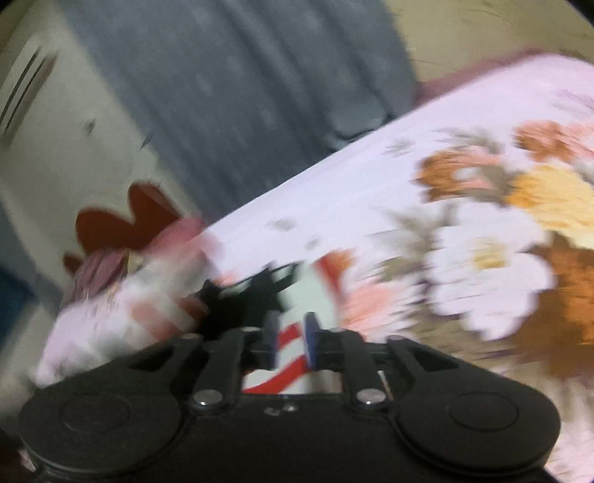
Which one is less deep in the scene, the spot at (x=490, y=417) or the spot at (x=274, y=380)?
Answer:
The spot at (x=490, y=417)
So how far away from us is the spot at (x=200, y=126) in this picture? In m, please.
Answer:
1.345 meters
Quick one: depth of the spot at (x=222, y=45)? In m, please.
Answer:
1.094 meters
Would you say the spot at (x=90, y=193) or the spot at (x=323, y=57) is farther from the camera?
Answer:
The spot at (x=90, y=193)
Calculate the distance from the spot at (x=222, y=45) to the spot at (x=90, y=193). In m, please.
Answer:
1.325 meters
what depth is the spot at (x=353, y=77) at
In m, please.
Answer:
1.207 meters
